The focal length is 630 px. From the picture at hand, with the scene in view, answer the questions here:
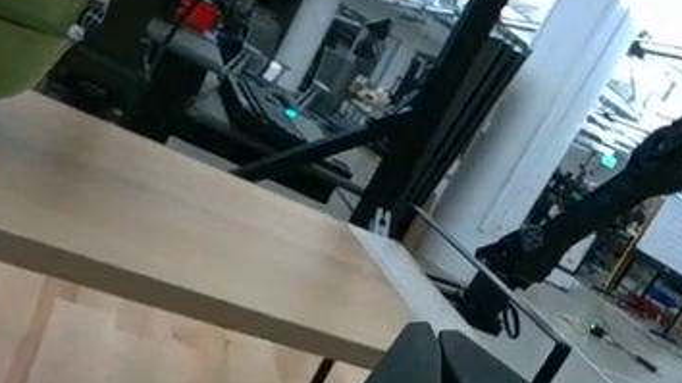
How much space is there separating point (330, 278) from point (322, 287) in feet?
0.07

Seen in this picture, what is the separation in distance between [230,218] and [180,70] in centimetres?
73.7

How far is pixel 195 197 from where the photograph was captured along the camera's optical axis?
1.175 ft

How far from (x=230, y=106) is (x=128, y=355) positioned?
29.82 inches

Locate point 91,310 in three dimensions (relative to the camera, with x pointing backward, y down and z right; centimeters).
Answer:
(-48.2, 9.2, -18.9)

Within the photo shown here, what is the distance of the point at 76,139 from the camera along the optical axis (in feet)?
1.15

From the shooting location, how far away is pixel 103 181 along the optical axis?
314 mm

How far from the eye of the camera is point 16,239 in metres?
0.23

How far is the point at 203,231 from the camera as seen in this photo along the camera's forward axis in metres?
0.32

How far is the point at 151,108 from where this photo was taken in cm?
104.5

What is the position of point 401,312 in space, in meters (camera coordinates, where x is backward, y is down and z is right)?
(-0.348, 0.069, 0.035)

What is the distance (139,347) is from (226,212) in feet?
0.56

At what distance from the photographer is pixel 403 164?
0.84 metres

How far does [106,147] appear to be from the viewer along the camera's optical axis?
14.19 inches

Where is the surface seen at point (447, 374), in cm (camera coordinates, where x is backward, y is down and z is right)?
(-8.2, 2.5, 1.5)

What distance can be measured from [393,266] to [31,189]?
0.23 m

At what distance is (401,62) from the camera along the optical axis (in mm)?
3210
